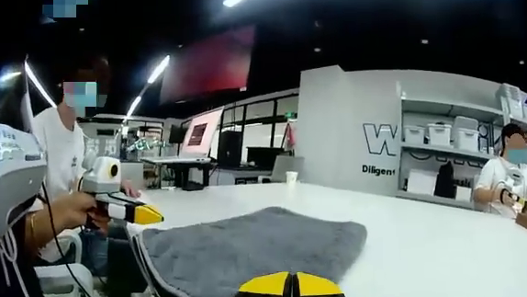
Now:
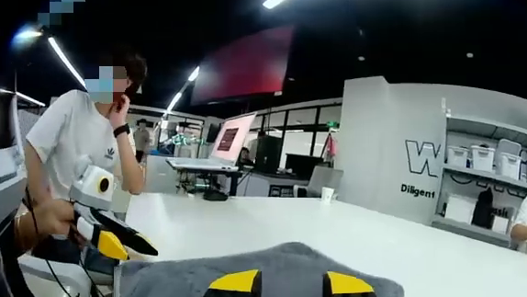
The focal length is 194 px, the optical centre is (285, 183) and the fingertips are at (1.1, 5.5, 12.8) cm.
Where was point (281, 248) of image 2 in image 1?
[264, 211]
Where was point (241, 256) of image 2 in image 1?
[233, 218]
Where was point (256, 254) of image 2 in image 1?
[244, 216]
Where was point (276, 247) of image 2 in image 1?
[260, 211]
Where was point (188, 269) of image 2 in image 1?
[195, 231]
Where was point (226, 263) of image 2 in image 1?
[224, 223]
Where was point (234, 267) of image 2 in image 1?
[230, 226]
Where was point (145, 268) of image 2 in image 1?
[159, 233]
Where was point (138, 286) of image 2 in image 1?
[161, 242]
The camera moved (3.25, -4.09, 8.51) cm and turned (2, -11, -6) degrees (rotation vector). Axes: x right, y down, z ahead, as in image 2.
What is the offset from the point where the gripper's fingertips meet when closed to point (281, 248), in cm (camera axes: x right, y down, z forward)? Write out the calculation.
Match in image 1: (264, 211)
Lens distortion: small
With the camera's turn undone = (264, 211) rotated by (-2, 11, 6) degrees = (298, 217)
Disparity in y = 217 - 248 = -31 px
Pixels from centre = 217 - 183 = 34 px
Depth = (focal length * move down - pixels from centre * move ahead) / disparity = (194 * (-4.09) - 34 * 8.51) / (-31) = (-793.46 - 289.34) / (-31) = -1082.8 / (-31) = 34.9 cm
Right of the camera ~ -0.7 cm
Down from the camera ~ 12.1 cm
From the fingertips = (right, down, depth) - fingertips = (-0.7, 12.1, 34.9) - (1.1, 5.5, 12.8) = (-1.8, 6.6, 22.1) cm
Is that point where the fingertips would close? no
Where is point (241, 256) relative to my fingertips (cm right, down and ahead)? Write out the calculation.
Match in image 1: (233, 218)
Lens distortion: small
With the camera's turn undone = (233, 218) rotated by (-2, 11, 6) degrees = (268, 220)
Disparity in y = 220 - 256 = -36 px
Pixels from centre = 220 - 183 = 37 px
Depth = (focal length * move down - pixels from centre * move ahead) / disparity = (194 * (-4.09) - 37 * 8.51) / (-36) = (-793.46 - 314.87) / (-36) = -1108.33 / (-36) = 30.8 cm
Right of the camera ~ -7.3 cm
Down from the camera ~ 12.2 cm
From the fingertips = (right, down, depth) - fingertips = (-7.3, 12.2, 30.8) - (1.1, 5.5, 12.8) = (-8.4, 6.7, 18.0) cm
Is that point where the fingertips would close? no
